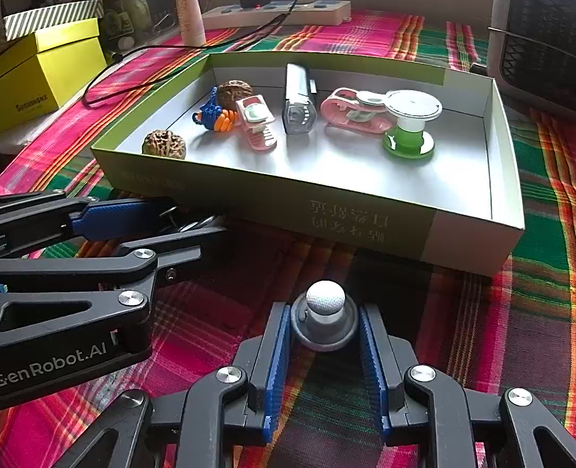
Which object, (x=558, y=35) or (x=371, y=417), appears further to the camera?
(x=558, y=35)

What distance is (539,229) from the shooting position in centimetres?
13.8

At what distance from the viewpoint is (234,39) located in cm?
38.3

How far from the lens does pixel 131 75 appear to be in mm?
365

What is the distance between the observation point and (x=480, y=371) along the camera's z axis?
10.3 centimetres

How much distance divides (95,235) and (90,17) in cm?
50.4

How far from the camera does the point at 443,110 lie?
0.693 feet

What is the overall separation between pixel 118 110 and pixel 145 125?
12.3cm

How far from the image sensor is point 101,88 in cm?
35.9

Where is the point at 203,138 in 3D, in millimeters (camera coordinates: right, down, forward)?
(-62, -69, 224)

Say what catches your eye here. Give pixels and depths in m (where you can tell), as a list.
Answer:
- small grey knob (323, 317): 0.107 m
- yellow box (41, 80)

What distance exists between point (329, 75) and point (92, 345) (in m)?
0.238

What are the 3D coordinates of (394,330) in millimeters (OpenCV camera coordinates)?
(42, 39, 122)

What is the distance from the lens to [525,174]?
16.5 centimetres

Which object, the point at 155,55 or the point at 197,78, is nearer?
the point at 197,78

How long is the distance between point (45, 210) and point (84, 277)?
0.065 m

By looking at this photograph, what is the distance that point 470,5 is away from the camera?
38.6cm

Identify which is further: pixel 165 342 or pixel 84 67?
pixel 84 67
